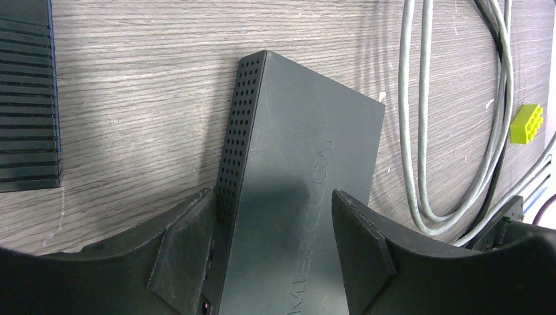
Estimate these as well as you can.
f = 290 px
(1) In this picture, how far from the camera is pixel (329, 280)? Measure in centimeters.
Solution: Around 17.6 cm
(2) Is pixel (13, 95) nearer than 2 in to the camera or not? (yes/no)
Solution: No
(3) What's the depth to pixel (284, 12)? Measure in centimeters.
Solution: Around 16.7 cm
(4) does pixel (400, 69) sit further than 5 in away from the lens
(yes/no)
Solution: Yes
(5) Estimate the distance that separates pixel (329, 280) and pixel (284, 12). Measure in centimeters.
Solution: Around 16.2 cm
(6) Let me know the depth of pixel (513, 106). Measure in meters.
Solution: Around 0.427 m
